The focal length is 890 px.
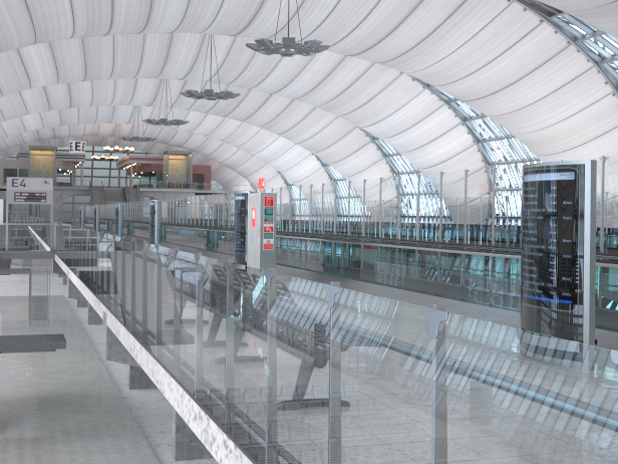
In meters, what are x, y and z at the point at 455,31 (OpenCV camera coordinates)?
(8.21, -11.18, 49.27)

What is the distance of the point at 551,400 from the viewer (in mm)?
2167

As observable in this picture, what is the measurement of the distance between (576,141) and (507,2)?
11.8 metres

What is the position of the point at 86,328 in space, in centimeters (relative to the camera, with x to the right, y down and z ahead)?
(-1240, 539, 5008)

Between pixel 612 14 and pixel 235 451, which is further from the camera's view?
pixel 612 14

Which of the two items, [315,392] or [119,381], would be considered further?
[119,381]

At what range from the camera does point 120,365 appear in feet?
125

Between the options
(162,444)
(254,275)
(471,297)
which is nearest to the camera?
(254,275)

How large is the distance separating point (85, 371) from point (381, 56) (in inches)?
1072

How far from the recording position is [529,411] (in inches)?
89.0

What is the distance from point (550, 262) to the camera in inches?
324

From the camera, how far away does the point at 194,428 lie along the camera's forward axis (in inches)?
259

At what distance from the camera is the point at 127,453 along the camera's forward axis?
23798 millimetres

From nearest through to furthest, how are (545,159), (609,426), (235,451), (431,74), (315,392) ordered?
(609,426), (315,392), (235,451), (431,74), (545,159)

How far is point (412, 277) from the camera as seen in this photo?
46.3 feet

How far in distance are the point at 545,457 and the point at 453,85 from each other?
54308 millimetres

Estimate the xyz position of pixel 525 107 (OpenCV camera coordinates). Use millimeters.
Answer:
(13261, -7600, 54134)

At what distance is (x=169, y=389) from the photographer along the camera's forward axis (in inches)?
302

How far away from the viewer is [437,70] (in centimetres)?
5350

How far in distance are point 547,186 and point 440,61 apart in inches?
1787

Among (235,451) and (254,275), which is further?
(235,451)

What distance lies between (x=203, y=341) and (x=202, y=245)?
79.5 feet

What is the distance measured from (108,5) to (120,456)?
27870 mm
